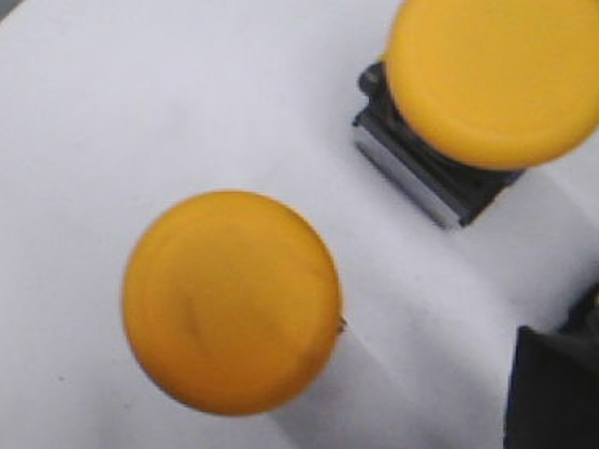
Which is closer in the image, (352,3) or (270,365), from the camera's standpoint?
(270,365)

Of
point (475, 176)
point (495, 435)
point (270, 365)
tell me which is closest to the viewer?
point (270, 365)

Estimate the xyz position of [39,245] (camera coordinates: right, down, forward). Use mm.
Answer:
(-70, 6, 206)

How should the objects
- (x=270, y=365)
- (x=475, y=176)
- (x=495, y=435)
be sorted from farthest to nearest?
(x=495, y=435) → (x=475, y=176) → (x=270, y=365)

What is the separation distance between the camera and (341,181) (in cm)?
20.8

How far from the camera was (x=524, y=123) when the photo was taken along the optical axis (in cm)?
13.2

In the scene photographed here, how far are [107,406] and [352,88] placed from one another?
10.6 centimetres

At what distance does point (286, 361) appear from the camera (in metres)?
0.131

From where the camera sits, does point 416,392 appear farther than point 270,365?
Yes

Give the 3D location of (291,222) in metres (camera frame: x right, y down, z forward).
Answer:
(-0.001, 0.000, 0.135)

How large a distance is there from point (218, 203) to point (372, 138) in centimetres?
6.2

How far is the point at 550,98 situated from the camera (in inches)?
5.21

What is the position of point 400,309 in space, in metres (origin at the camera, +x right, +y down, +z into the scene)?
(0.026, 0.022, 0.203)

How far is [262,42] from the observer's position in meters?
0.213

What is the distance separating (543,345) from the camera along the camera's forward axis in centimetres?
10.6

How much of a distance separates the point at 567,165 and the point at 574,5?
0.080 meters

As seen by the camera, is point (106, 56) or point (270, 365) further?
point (106, 56)

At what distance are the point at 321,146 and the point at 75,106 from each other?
68 mm

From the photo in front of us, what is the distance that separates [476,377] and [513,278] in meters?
0.027

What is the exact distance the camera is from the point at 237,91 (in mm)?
211

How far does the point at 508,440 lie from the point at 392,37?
0.068 metres

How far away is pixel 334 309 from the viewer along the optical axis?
13.3 cm

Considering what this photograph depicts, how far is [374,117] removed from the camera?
6.97 inches
